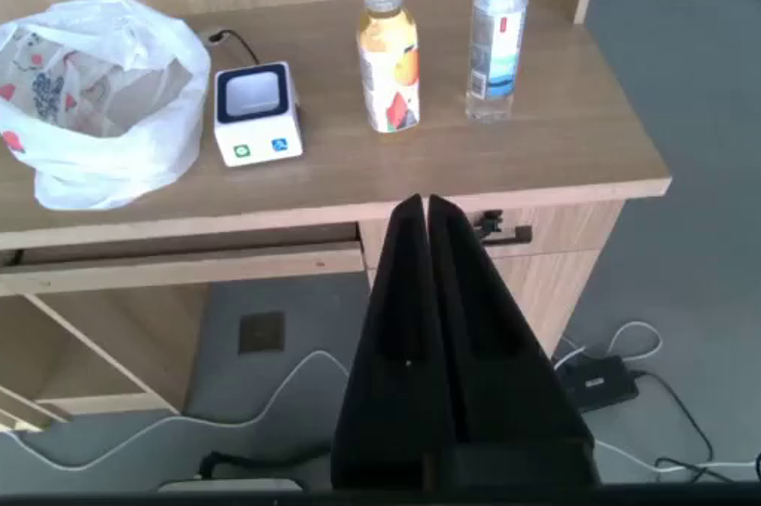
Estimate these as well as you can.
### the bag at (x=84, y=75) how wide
Something like 26.0 cm.

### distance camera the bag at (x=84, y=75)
Maybe 68.4 cm.

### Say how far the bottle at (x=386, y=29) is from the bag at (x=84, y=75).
I'd say 46.6 cm.

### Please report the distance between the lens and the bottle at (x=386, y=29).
I'd say 50.4 cm.

